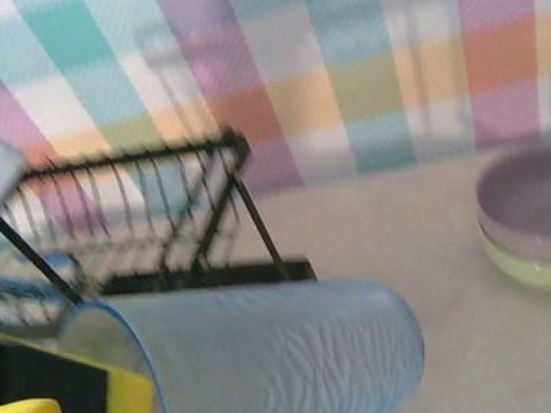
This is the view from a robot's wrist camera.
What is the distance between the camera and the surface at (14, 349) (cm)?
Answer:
16.3 centimetres.
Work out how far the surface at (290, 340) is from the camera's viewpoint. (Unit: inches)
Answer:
7.4 inches.
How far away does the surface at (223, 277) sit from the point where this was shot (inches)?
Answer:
26.1 inches.
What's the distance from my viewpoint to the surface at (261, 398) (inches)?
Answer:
6.6 inches.
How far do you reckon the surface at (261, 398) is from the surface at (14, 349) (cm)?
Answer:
7.5 centimetres.
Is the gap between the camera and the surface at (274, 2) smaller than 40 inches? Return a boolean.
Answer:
True
